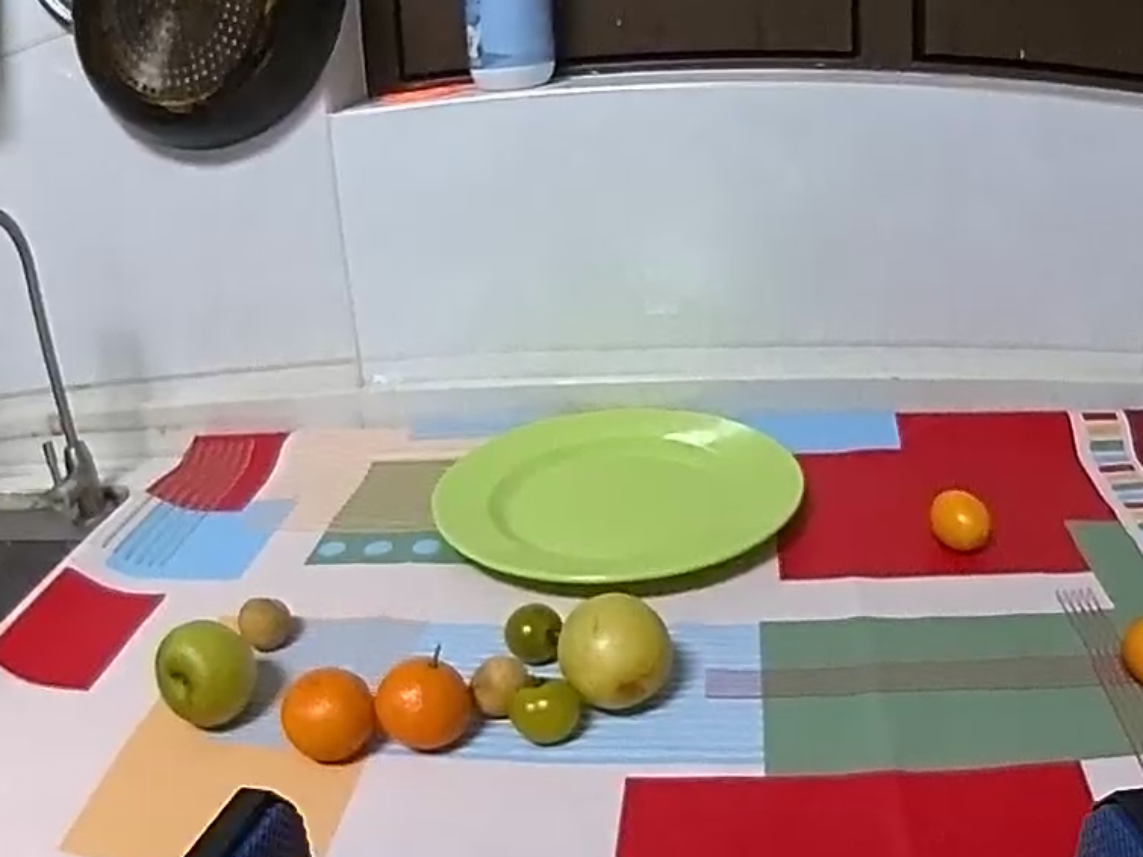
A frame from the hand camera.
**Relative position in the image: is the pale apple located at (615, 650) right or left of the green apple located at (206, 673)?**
right

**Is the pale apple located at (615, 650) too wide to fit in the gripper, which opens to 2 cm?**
yes

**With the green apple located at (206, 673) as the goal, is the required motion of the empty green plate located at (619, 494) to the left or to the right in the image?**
left

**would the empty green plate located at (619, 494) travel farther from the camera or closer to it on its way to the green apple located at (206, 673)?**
closer

